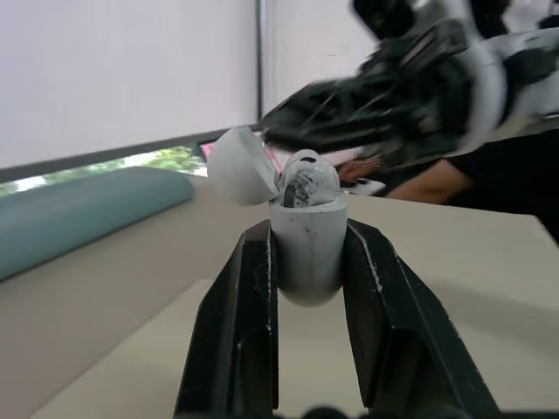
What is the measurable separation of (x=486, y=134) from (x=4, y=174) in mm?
814

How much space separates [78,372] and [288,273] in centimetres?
24.2

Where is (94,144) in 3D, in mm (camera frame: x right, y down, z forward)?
(-447, -157, 819)

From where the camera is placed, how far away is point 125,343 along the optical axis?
0.901 feet

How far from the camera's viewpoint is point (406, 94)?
162 millimetres

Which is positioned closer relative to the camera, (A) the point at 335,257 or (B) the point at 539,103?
(A) the point at 335,257

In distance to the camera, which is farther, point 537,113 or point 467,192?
point 467,192

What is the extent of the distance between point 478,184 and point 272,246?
88.4 cm

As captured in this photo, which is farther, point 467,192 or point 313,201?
point 467,192

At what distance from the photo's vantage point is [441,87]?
164mm

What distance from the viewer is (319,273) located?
0.08m

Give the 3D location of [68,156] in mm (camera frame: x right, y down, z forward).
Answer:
(-481, -120, 771)

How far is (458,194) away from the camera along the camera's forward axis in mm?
855

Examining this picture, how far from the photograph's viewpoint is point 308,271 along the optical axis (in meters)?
0.08

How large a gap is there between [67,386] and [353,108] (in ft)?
0.85

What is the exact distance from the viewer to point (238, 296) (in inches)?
2.53

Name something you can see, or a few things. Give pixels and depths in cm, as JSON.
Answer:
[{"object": "case", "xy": [306, 248], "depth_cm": 8.0}]

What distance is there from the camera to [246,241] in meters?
0.08
